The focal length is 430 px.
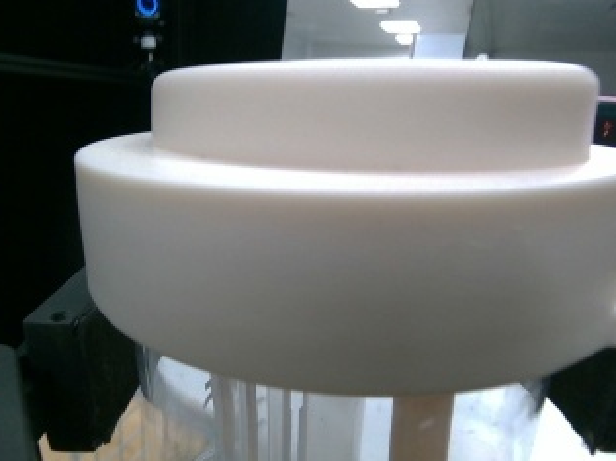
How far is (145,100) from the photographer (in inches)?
54.63

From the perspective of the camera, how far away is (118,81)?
1251 mm

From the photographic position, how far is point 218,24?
1400 mm

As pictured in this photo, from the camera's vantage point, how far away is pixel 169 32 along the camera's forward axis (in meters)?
1.35

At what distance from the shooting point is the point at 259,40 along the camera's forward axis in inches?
55.01

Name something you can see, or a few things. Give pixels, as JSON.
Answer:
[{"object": "clear jar", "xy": [309, 411]}]

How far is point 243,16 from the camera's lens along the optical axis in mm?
1382

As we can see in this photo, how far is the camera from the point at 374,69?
49 millimetres

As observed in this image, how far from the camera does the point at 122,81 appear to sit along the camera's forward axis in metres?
1.26
